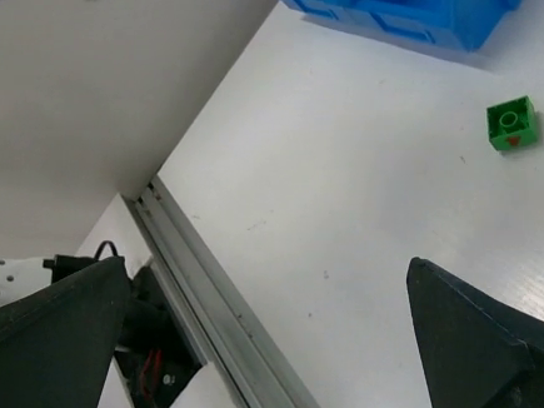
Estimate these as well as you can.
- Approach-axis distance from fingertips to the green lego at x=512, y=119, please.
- about 21.7 centimetres
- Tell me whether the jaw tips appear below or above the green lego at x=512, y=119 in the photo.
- below
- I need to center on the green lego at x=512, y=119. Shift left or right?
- right
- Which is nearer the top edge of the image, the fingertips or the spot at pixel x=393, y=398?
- the fingertips
